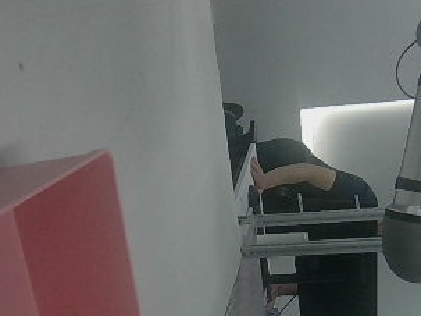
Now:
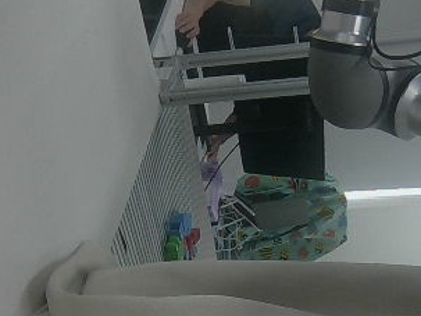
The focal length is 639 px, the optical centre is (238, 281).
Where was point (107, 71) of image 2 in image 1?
[210, 229]
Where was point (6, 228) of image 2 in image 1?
out of view
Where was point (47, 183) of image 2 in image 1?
out of view
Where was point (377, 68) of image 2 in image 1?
out of view
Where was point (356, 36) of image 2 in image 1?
out of view
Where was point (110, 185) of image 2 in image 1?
out of view
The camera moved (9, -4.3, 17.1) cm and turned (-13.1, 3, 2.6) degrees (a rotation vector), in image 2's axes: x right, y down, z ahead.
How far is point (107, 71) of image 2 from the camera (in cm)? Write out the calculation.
Same point in image 1: (210, 229)
Lens distortion: small
Without the rotation = (210, 229) rotated by (13.1, -3, -2.6) degrees = (168, 78)
Disparity in x = 168 - 107 = 61 px
Pixels from centre = 168 - 238 = -70 px
Depth = (focal length * move right - pixels from centre * move ahead) / disparity = (639 * 9 - (-70) * 17.1) / 61 = (5751 - (-1197)) / 61 = 6948 / 61 = 113.9 cm
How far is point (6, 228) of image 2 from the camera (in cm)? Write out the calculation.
Same point in image 1: out of view, so can't triangulate
Depth by eye ~ 75.2 cm
